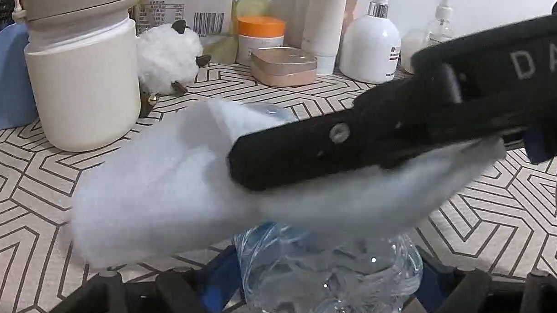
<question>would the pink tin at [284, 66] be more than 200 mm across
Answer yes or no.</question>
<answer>no</answer>
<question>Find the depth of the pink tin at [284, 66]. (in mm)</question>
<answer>360 mm or so.</answer>
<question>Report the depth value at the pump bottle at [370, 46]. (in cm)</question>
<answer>Somewhere near 40.2 cm.</answer>
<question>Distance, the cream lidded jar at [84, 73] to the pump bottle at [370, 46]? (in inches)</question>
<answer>Approximately 12.8 in.</answer>
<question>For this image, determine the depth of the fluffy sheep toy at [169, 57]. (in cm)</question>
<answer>Approximately 29.3 cm.</answer>
